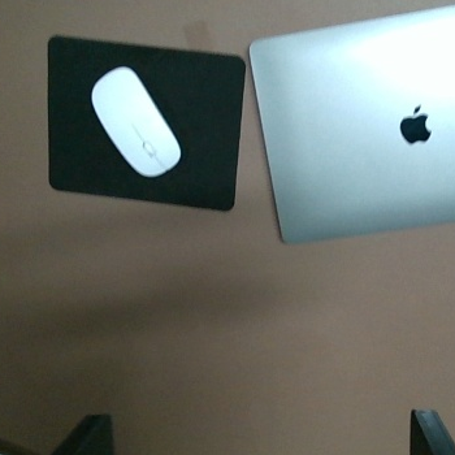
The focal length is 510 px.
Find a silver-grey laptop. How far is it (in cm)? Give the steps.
Pixel: (424, 117)
Edges: (404, 14), (439, 221)
Apparent span = sqrt((439 - 404)^2 + (221 - 14)^2) = 210 px
Physical span: about 20.9 cm
Depth = focal length * physical span / apparent span = 510 * 20.9 / 210 = 50.8 cm
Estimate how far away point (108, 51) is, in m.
0.512
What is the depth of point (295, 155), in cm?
52.2
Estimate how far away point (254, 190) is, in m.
0.540
